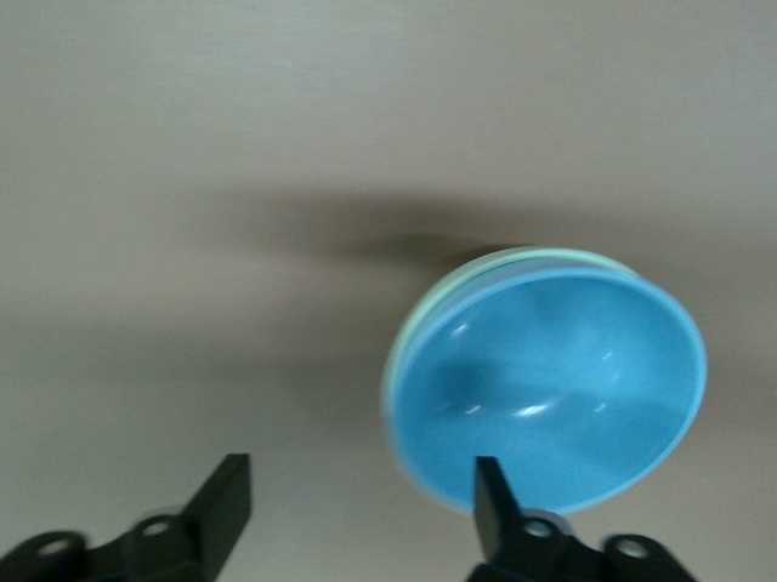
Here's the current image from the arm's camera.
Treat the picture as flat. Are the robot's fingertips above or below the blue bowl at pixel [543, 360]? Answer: below
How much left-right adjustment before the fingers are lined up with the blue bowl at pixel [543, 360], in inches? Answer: right: 3.6
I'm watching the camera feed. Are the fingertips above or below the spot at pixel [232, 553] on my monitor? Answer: above
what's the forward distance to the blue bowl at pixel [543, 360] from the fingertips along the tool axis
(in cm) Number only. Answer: 9.2
